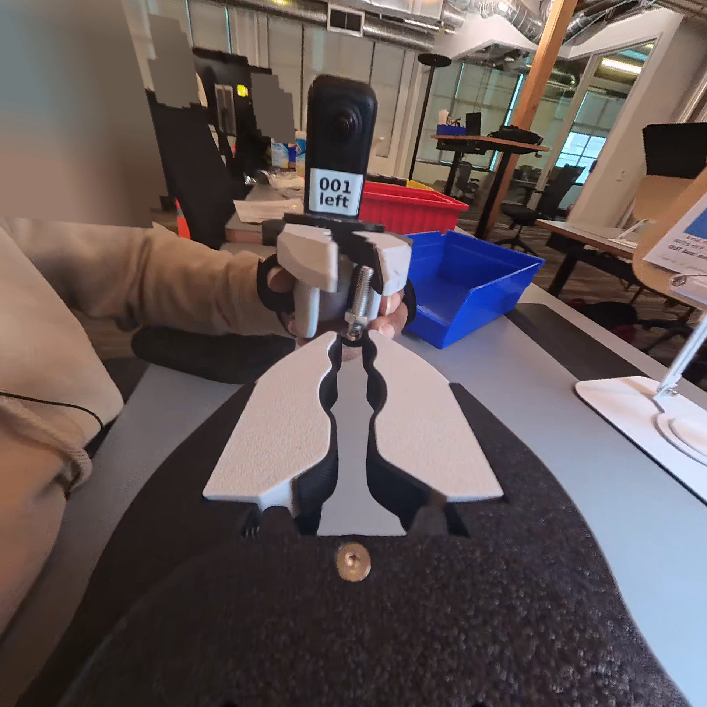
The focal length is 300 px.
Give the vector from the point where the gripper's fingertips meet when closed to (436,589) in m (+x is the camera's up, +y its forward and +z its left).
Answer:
(-0.045, -0.098, -0.013)

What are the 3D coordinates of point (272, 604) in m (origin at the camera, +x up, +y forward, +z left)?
(-0.038, 0.045, 0.012)

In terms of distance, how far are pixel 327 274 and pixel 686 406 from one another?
53.4 centimetres

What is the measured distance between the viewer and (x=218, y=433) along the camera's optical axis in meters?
0.078

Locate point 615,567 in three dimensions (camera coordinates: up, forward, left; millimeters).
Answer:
(-160, 222, -196)

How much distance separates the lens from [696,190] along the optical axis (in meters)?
0.319

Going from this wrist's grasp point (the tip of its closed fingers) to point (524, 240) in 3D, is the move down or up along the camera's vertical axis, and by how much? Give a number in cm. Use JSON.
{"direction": "up", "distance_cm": 175.2}

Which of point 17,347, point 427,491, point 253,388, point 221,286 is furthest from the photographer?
point 221,286

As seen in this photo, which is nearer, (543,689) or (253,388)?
(543,689)

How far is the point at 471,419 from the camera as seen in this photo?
0.082 meters

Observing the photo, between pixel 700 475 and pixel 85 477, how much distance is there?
1.825 feet

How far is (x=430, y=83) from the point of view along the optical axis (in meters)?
3.888

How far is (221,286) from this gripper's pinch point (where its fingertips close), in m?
0.234

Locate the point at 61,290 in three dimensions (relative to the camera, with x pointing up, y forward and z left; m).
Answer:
(0.067, 0.316, 0.311)

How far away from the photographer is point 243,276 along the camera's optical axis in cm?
30.8

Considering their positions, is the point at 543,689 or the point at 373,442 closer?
the point at 543,689

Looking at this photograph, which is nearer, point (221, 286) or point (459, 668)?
point (459, 668)

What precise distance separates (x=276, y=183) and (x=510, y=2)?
5.027 meters

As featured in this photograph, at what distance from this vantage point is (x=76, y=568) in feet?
0.598

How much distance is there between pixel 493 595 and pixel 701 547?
13.77 inches

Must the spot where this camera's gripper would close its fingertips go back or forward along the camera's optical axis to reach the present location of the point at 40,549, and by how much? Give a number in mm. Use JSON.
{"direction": "forward", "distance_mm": 25}

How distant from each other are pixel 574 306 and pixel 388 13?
226.86 inches

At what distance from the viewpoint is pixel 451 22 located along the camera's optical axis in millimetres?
4794

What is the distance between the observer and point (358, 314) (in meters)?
0.133

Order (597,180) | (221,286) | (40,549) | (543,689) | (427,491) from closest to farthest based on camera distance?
(543,689), (427,491), (40,549), (221,286), (597,180)

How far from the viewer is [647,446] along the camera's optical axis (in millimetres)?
323

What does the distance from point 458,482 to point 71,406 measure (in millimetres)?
285
